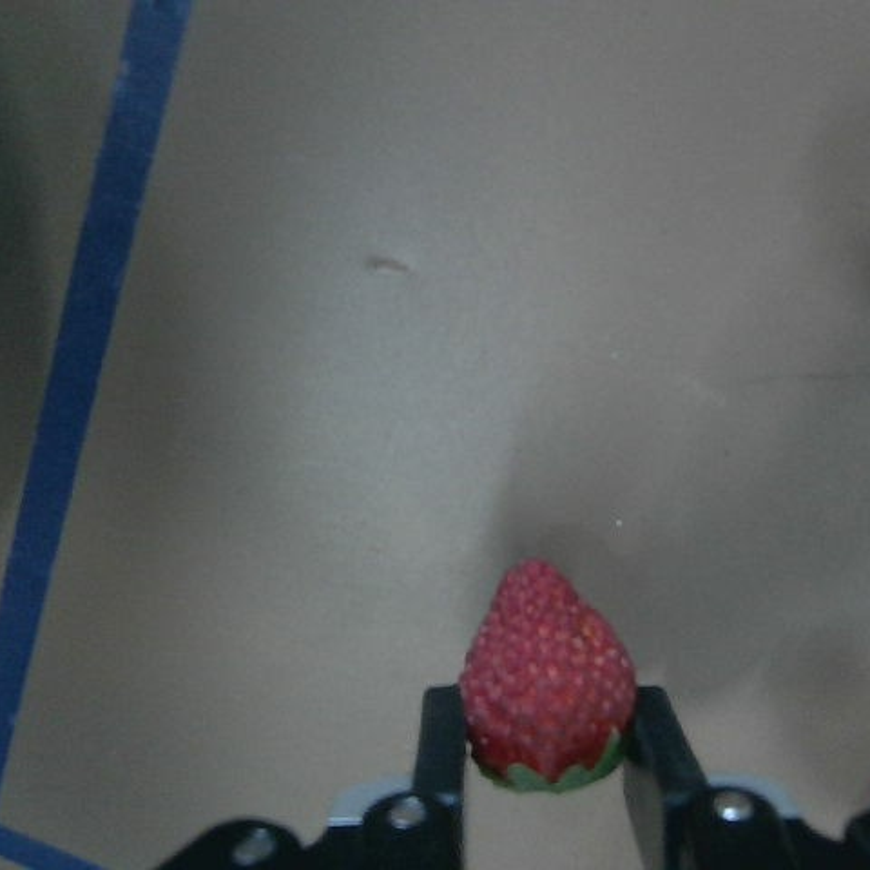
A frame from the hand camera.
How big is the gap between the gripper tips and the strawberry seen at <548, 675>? Roughly 30 mm.
